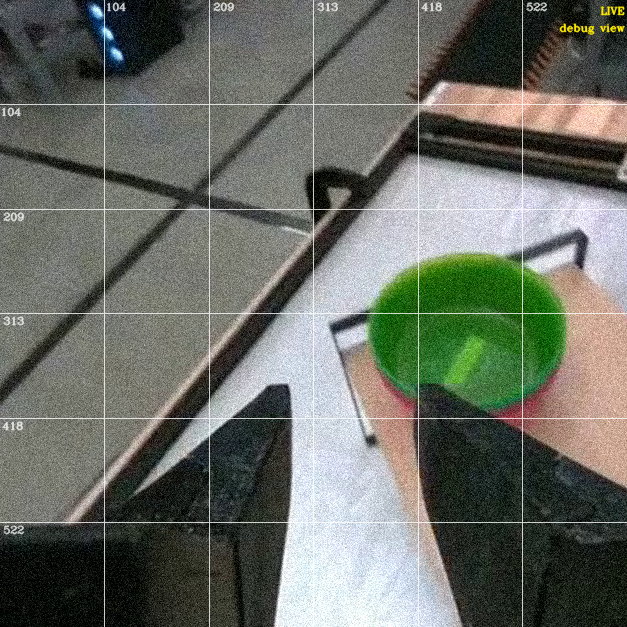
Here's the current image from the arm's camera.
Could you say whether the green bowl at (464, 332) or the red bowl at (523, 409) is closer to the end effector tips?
the red bowl
